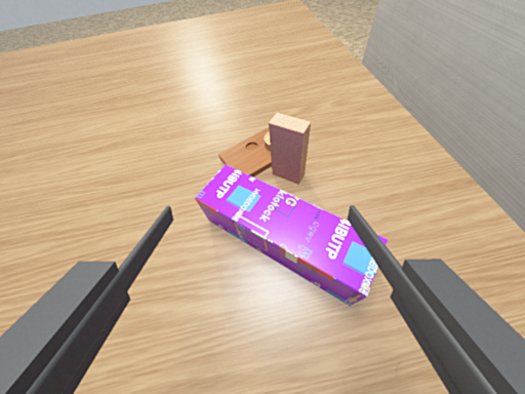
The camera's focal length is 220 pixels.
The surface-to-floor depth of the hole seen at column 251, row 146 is 0.5 centimeters.
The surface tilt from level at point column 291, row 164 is 90 deg.
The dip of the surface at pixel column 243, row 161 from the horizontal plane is 0 deg.
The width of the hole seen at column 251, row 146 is 1.7 centimeters.
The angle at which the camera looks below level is 56 deg.
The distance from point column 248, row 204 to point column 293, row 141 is 7.9 centimeters.
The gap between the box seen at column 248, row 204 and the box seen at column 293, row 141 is 4.5 centimeters.
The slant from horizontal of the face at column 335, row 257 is 0 deg.
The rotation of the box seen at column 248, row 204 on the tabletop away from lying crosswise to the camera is 33 deg.
